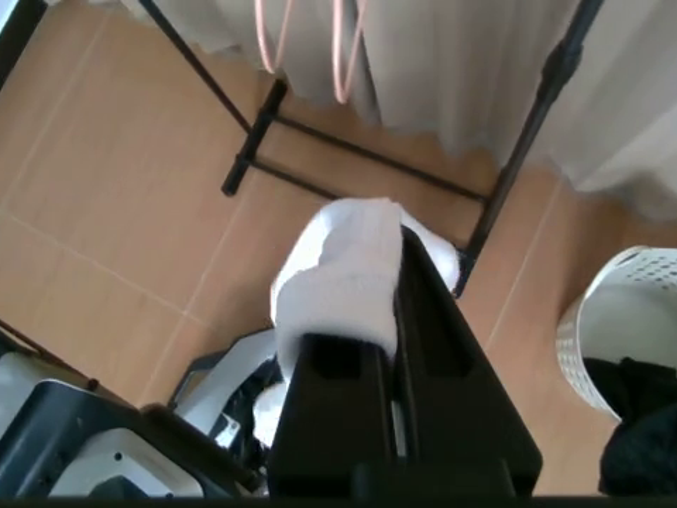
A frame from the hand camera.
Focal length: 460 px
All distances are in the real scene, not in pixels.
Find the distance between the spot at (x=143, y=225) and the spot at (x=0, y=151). 2.2 ft
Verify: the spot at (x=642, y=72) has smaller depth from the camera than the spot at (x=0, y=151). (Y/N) Y
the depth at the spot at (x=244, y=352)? 3.5 ft
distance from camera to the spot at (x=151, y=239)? 4.8 ft
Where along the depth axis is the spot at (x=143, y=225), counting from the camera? 4.9 ft
